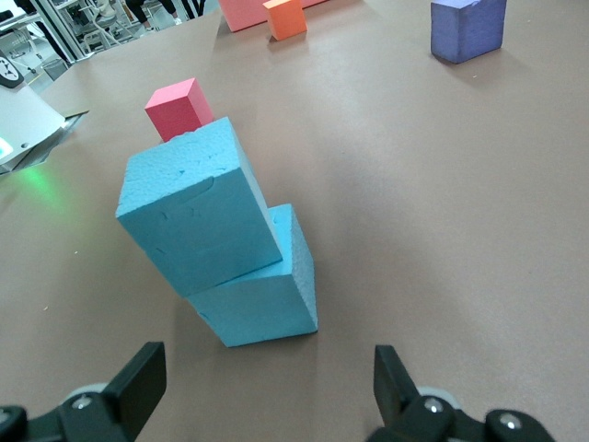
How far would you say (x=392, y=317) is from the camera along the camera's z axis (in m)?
0.218

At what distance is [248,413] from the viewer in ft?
0.659

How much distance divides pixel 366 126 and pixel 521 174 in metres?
0.160

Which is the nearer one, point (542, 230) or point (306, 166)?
point (542, 230)

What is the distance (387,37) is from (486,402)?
530mm

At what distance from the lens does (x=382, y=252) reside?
0.255m

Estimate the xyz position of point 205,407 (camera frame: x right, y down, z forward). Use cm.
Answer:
(-5.4, 11.0, 21.1)

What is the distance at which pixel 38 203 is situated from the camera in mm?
472

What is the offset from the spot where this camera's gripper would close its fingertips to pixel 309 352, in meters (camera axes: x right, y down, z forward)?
(0.019, 0.020, 0.054)

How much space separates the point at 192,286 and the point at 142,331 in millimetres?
101

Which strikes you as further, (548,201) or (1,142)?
(1,142)

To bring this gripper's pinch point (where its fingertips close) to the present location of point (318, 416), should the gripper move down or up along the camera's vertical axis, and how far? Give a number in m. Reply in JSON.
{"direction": "down", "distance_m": 0.044}

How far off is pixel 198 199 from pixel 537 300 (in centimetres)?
19.3

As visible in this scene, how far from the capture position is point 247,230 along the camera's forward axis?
6.94 inches

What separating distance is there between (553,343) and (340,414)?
116 millimetres

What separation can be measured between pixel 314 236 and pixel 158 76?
2.082ft

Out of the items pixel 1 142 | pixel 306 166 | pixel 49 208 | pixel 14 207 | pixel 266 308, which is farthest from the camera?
pixel 1 142

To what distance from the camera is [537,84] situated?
1.140 feet

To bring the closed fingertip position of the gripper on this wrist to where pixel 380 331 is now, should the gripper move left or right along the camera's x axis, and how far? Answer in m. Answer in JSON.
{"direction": "right", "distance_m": 0.061}

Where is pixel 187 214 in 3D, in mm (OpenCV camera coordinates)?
(-50, -4, 162)

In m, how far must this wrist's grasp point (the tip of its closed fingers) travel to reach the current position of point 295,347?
0.062

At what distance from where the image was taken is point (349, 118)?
15.84 inches

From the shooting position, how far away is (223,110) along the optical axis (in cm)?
52.1

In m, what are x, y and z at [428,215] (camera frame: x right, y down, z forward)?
(0.099, -0.005, 0.268)

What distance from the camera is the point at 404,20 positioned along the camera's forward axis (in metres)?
0.577

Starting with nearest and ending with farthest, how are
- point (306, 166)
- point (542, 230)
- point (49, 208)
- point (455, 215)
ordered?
point (542, 230)
point (455, 215)
point (306, 166)
point (49, 208)

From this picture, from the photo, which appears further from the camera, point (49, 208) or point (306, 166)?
point (49, 208)
